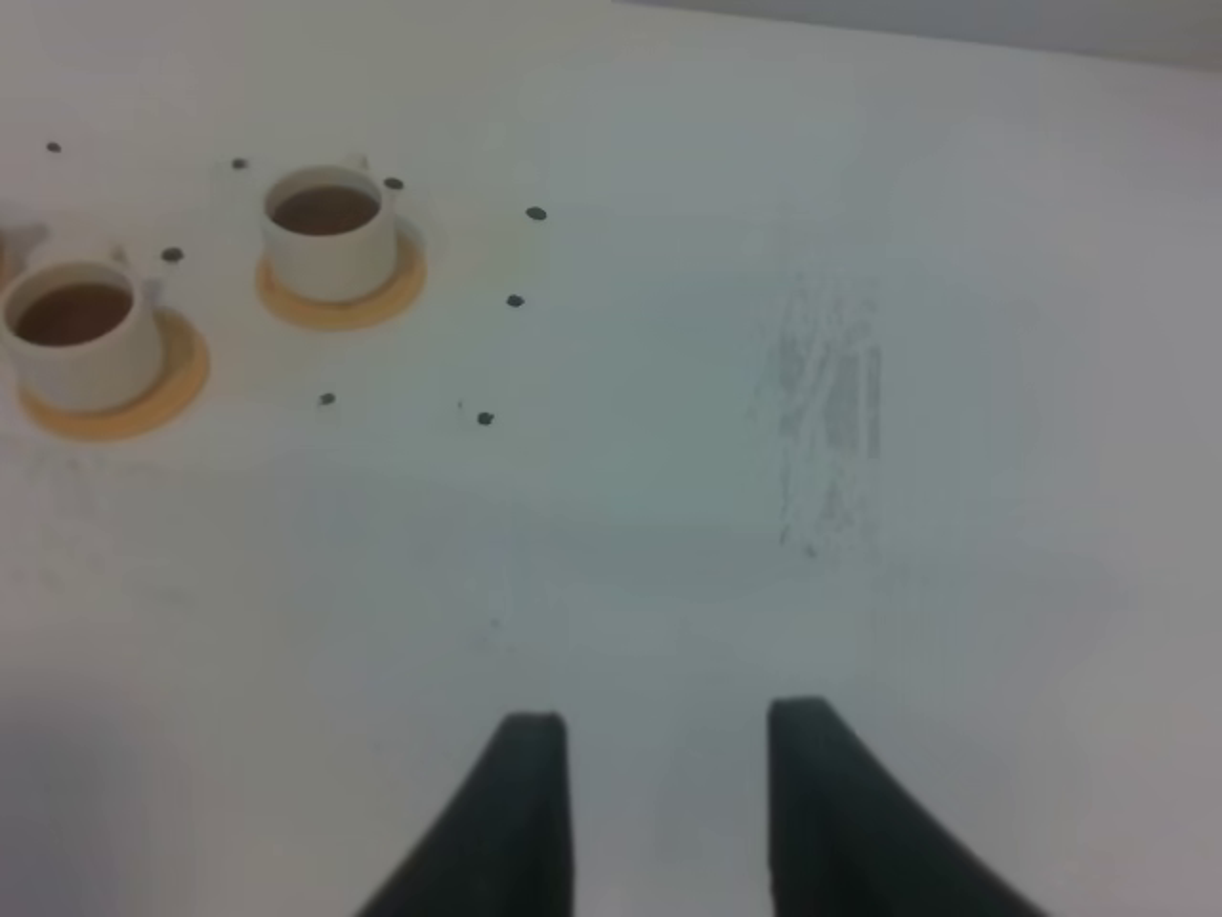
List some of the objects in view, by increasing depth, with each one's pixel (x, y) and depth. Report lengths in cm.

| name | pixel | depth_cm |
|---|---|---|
| white coffee cup | [109, 371] | 41.4 |
| round wooden coaster | [186, 373] | 44.4 |
| white coffee cup | [356, 264] | 45.6 |
| round wooden coaster | [384, 304] | 47.3 |

